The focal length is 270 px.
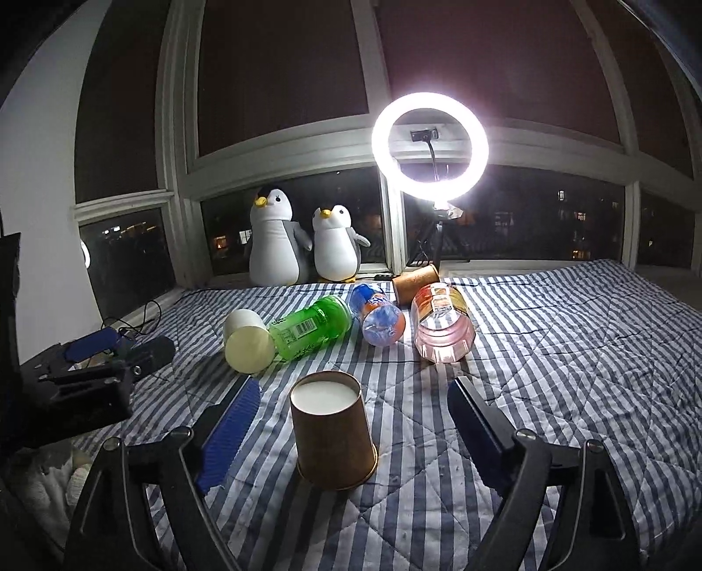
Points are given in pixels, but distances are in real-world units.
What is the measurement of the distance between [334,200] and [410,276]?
38.5cm

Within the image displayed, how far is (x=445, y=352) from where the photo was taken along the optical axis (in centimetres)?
33.7

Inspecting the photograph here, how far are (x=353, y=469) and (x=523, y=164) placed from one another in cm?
79.8

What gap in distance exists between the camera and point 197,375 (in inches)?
14.08

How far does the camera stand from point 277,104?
2.039 ft

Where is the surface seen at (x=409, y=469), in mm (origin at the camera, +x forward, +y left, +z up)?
(200, -49, -142)

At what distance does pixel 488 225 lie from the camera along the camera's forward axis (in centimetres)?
69.6

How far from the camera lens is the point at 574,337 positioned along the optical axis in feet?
1.042

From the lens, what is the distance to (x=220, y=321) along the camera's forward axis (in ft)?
1.792

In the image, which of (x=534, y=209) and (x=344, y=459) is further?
(x=534, y=209)

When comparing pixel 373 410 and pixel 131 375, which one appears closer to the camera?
pixel 131 375

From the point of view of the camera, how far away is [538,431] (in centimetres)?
20.1

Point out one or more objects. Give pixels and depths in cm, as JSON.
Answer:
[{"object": "cup", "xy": [332, 432], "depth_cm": 17.1}]

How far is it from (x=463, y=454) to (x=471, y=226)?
2.189 feet

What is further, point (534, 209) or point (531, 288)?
point (534, 209)

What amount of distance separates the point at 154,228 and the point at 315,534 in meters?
0.981

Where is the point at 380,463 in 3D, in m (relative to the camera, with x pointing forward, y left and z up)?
(0.210, -0.025, -0.140)

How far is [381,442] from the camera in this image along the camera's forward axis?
23.3 centimetres
